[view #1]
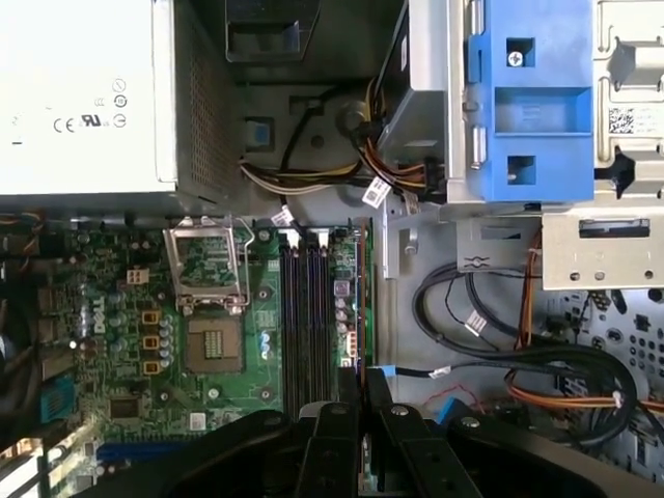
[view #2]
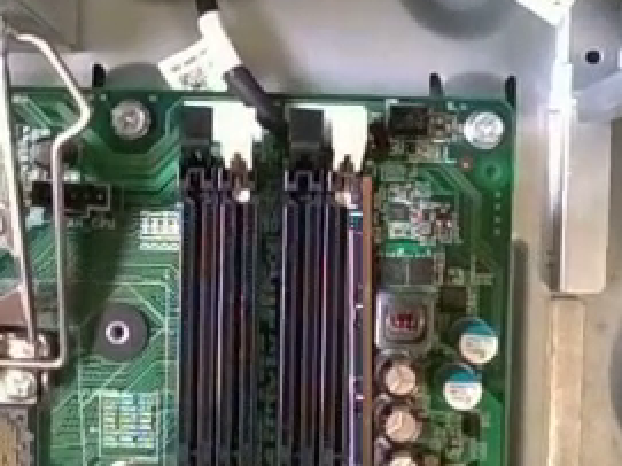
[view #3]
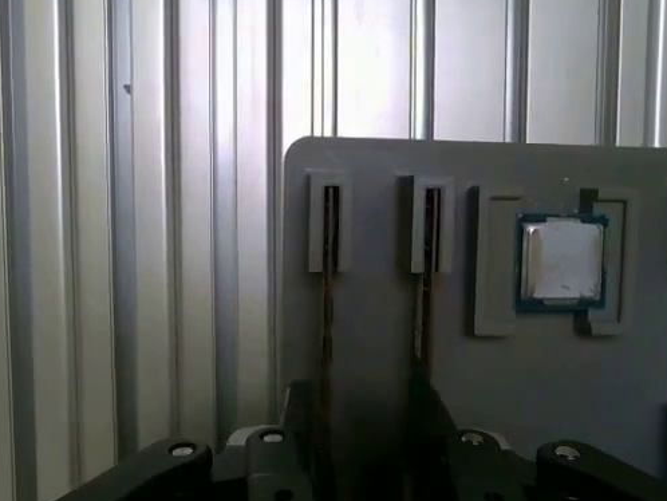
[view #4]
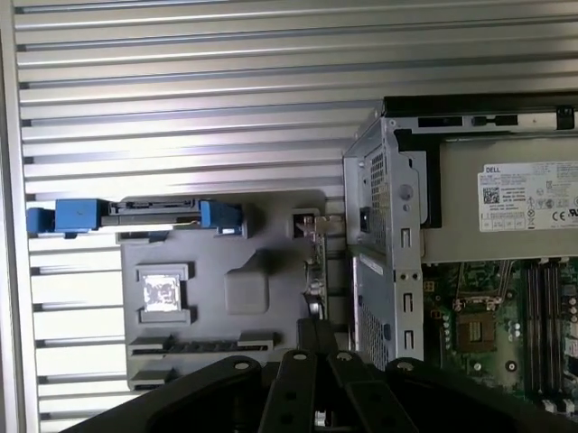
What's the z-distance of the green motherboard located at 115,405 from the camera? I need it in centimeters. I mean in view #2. 18.5 centimetres
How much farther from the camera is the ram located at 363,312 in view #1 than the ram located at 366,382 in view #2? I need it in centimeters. 12.7 centimetres
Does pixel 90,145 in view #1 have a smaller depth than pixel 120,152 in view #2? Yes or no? yes
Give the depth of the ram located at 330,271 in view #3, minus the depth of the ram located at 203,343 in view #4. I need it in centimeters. -18.1 centimetres
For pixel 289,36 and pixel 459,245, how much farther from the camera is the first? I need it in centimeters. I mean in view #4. 15.2 centimetres
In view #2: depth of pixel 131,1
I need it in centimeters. 19.3 centimetres
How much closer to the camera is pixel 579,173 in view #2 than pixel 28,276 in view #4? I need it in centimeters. 18.8 centimetres
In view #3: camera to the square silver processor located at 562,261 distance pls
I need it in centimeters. 20.1 centimetres
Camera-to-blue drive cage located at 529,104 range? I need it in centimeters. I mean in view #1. 15.4 centimetres
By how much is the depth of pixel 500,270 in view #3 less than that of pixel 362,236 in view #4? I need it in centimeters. 14.5 centimetres
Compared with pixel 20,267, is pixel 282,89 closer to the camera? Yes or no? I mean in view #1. no
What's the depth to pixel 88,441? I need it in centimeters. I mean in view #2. 18.4 centimetres
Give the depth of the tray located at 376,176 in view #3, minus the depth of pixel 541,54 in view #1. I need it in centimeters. 5.3 centimetres
